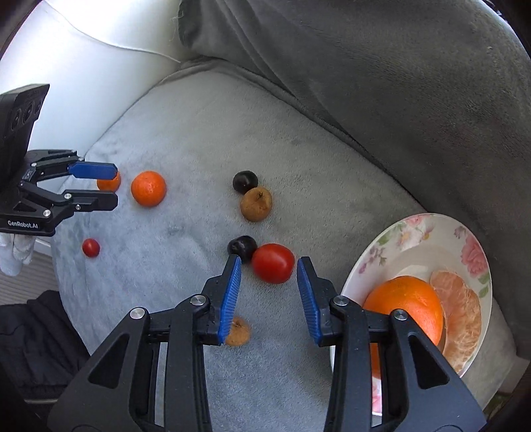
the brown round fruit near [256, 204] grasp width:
0.030 m.
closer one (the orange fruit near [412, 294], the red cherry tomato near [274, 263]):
The orange fruit.
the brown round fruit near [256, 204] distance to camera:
0.166 m.
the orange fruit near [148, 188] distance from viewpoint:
0.187 m.
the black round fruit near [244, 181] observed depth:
0.181 m.
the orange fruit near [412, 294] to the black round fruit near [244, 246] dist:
0.125 m.
